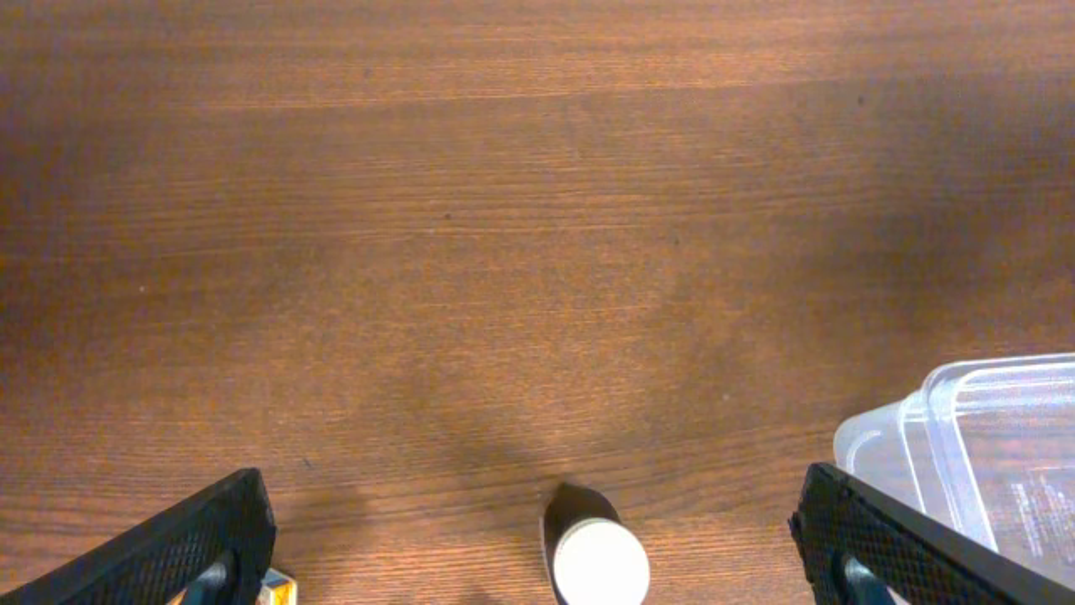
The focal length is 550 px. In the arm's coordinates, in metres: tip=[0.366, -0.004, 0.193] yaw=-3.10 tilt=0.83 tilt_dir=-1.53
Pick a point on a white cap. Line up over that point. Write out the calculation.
White cap: pixel (598, 560)
Spot straight below the gripper: (535, 510)
Error right in the picture ≈ 0.021 m
Error up in the picture ≈ -0.017 m
Picture right, in the arm's axes = (cos(yaw), sin(yaw)) = (cos(-3.10), sin(-3.10)) = (-0.999, -0.042)
Picture up, in the arm's axes = (-sin(yaw), cos(yaw)) = (0.042, -0.999)
Move = error right × picture right + error up × picture up = 0.021 × (-0.999, -0.042) + (-0.017) × (0.042, -0.999) = (-0.022, 0.016) m
New position = tip + move = (0.366, -0.004) + (-0.022, 0.016) = (0.344, 0.012) m
Length of the move = √((-0.022)² + 0.016²) = 0.027 m
Lined up before the move (within 0.02 m)? 0.027 ≥ 0.02, so no
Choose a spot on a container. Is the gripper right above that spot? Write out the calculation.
Container: pixel (943, 431)
Spot straight below the gripper: (535, 510)
Error right in the picture ≈ 0.163 m
Error up in the picture ≈ 0.030 m
Picture right, in the arm's axes = (cos(yaw), sin(yaw)) = (cos(-3.10), sin(-3.10)) = (-0.999, -0.042)
Picture up, in the arm's axes = (-sin(yaw), cos(yaw)) = (0.042, -0.999)
Move = error right × picture right + error up × picture up = 0.163 × (-0.999, -0.042) + 0.030 × (0.042, -0.999) = (-0.162, -0.037) m
New position = tip + move = (0.366, -0.004) + (-0.162, -0.037) = (0.204, -0.041) m
Length of the move = √((-0.162)² + (-0.037)²) = 0.166 m
Lined up (within 0.02 m)? 0.166 ≥ 0.02, so no
